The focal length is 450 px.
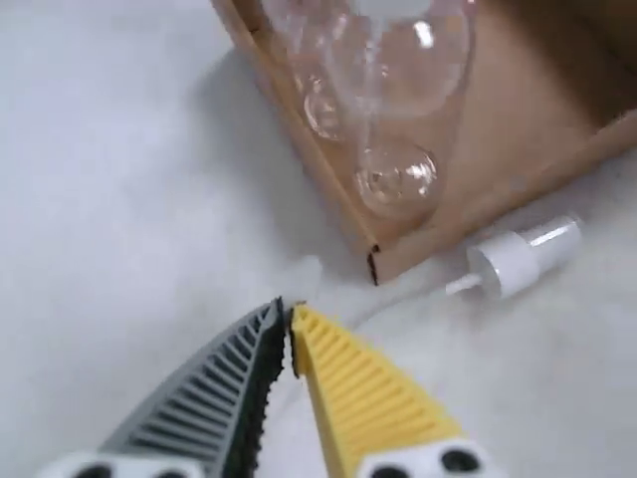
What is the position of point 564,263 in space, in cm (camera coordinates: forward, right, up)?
(19.9, 10.8, -1.0)

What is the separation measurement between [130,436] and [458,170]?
0.637ft

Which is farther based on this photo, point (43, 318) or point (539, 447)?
point (43, 318)

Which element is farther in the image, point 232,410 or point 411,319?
point 411,319

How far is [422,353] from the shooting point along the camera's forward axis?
0.20m

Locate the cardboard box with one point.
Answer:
[499,204]

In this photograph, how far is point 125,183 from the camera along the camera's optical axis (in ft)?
0.90

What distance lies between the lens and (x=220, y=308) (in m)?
0.23

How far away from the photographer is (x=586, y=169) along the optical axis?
0.21 m

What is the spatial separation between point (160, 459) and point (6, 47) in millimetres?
376

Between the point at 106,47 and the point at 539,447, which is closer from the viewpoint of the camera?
the point at 539,447

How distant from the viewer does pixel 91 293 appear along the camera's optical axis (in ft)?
0.83

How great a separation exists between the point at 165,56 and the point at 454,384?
0.27m

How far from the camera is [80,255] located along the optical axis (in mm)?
262

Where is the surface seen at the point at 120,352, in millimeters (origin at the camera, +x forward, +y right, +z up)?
(236, -104, -58)

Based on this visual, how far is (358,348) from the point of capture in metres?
0.11

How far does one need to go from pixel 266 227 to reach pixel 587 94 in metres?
0.18

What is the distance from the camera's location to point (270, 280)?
0.23 m
